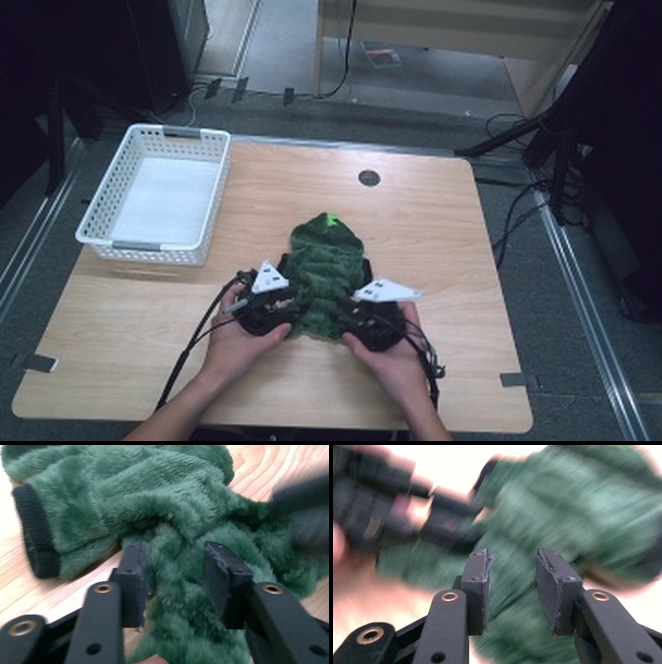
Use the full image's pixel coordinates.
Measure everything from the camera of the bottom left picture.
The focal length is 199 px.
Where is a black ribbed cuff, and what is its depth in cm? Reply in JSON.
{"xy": [34, 531], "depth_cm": 10.6}
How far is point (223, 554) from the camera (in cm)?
8.7
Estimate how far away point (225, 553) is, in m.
0.09
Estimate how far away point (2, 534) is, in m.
0.12
